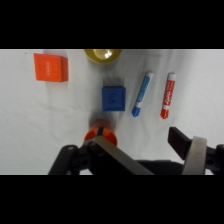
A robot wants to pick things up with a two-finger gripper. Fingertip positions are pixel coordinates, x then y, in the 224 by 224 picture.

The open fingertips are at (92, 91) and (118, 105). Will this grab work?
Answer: No

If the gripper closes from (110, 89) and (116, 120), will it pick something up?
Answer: No

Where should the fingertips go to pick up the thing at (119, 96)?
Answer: [[98, 98], [128, 97]]

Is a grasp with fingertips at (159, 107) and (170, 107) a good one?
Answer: Yes

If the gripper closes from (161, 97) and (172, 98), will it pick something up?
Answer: Yes

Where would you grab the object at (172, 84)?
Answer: [[160, 96], [173, 97]]

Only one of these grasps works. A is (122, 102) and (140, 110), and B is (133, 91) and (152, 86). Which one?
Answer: B

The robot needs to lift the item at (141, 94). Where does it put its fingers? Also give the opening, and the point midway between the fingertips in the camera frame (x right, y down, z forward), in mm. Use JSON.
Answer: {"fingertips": [[134, 93], [147, 96]], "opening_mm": 38, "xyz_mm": [80, -52, 341]}

